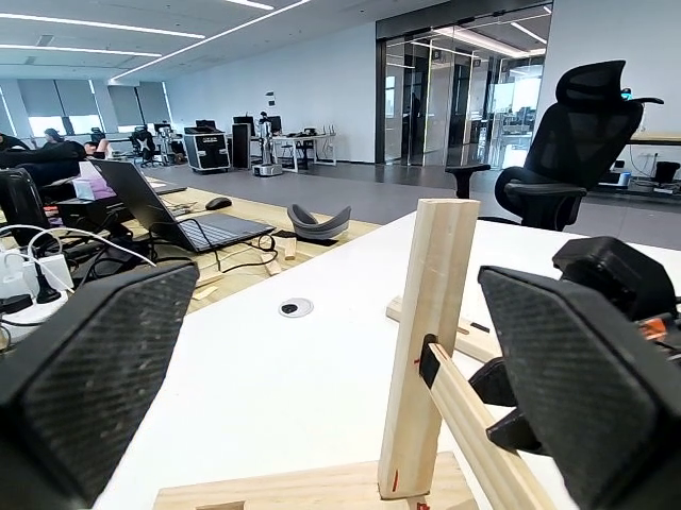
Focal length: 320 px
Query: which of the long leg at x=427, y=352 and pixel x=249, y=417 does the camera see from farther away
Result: pixel x=249, y=417
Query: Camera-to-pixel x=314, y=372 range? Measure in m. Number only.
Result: 0.383
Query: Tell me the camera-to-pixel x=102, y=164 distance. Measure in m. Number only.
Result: 0.810
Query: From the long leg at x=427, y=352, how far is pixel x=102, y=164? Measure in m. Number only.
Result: 0.947
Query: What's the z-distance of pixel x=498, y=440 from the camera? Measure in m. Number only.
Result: 0.125
